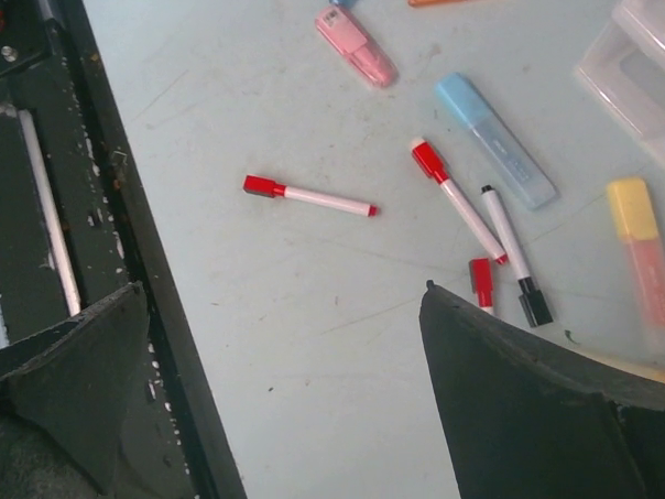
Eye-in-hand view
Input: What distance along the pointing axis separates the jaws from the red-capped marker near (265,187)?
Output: 18.6 cm ahead.
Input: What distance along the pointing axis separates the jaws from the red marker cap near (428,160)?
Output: 18.7 cm ahead.
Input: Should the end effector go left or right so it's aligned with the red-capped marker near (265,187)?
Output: My answer: left.
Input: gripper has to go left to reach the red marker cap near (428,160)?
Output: Nope.
